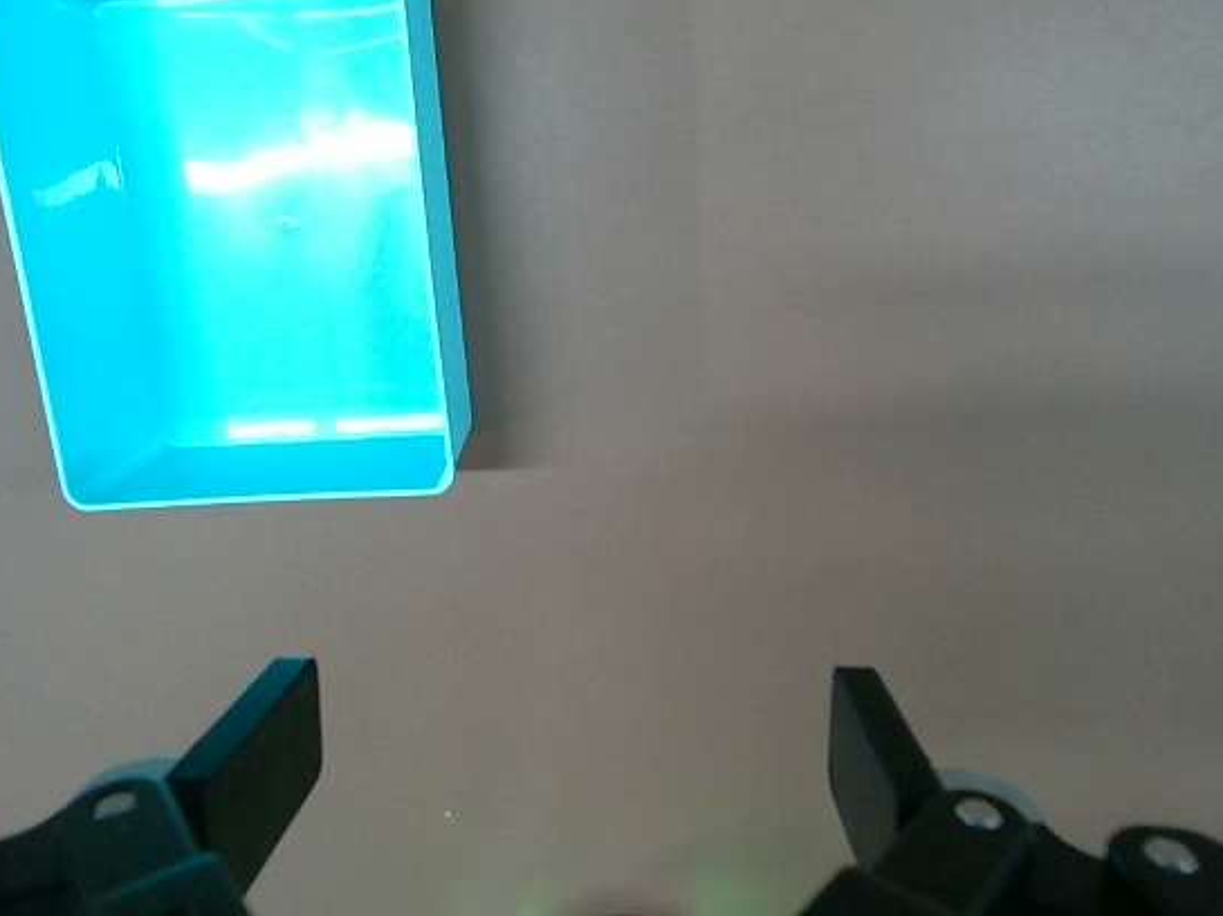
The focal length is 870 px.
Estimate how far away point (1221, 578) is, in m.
0.619
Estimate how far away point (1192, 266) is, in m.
0.573
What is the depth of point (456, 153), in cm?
57.0
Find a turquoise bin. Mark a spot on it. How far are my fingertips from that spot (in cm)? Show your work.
Where the fingertips would meet: at (576, 715), depth: about 16.4 cm
Turquoise bin: at (212, 90), depth: about 56.6 cm
Forward = object depth - fingertip depth = 56.6 - 16.4 = 40.2 cm
Right of the fingertips: about -26.4 cm
Down from the fingertips: about -25.6 cm
Total distance = sqrt(forward^2 + right^2 + down^2) = sqrt(40.2^2 + (-26.4)^2 + (-25.6)^2) = 54.5 cm
